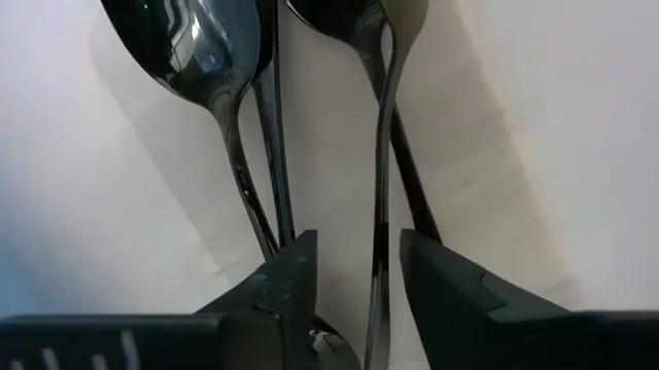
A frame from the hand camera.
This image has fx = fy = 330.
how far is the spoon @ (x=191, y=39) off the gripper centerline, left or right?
left by 44mm

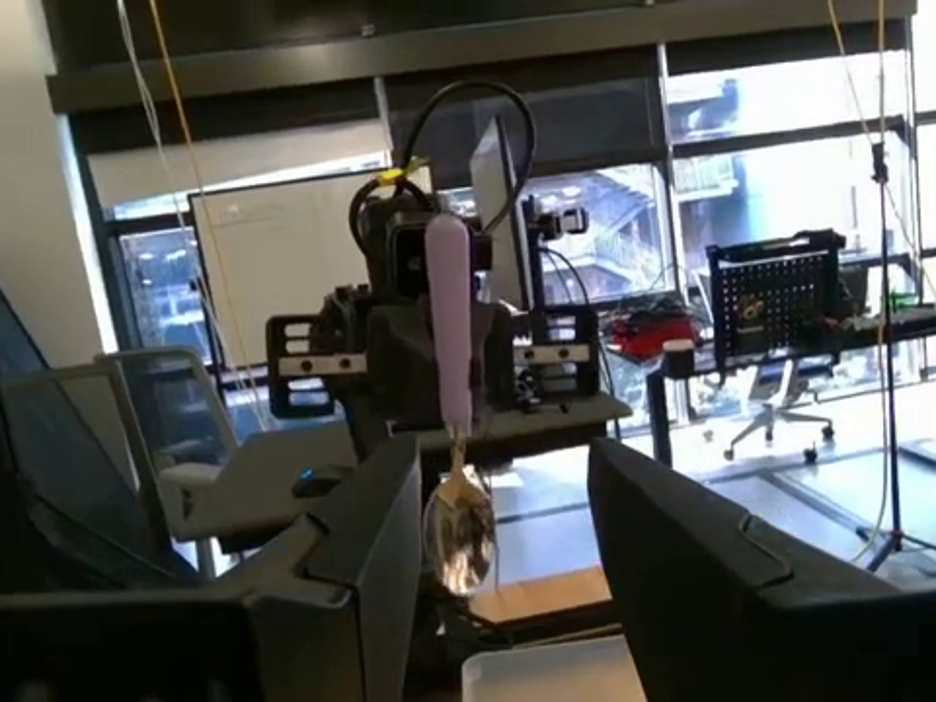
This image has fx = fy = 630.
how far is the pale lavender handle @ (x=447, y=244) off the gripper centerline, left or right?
left by 18mm

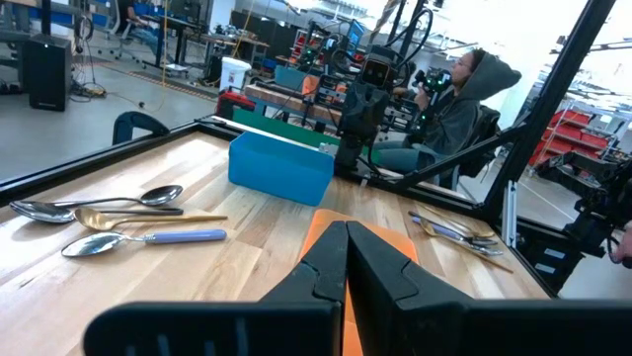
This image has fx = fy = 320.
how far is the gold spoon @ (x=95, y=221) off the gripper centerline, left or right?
left by 256mm

